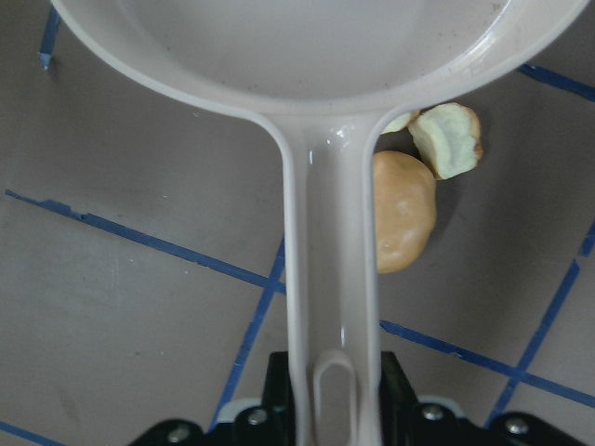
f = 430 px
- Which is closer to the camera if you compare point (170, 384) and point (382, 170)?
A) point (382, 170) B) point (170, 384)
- A) point (382, 170)
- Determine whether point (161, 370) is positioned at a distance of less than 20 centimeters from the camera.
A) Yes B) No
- B) No
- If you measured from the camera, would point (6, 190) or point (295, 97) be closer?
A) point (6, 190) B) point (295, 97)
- B) point (295, 97)
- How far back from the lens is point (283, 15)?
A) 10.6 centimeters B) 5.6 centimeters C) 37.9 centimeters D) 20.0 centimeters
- D) 20.0 centimeters
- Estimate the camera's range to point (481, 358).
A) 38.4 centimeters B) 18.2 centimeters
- A) 38.4 centimeters
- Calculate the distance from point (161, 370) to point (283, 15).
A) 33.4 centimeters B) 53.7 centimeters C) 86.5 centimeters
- A) 33.4 centimeters
